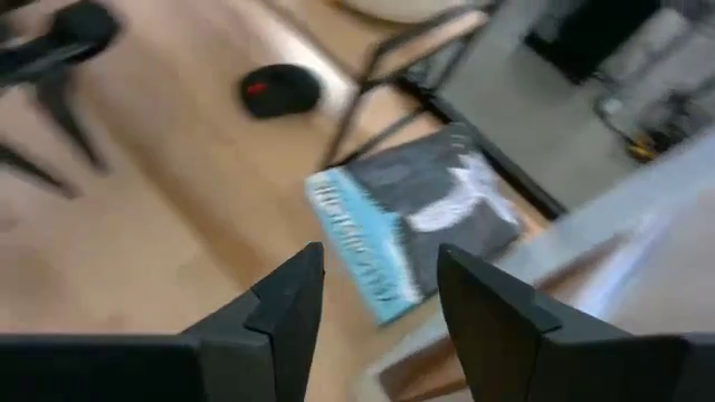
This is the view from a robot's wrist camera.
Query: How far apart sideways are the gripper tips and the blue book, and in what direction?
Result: right: 5 cm
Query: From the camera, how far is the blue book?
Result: 37 cm
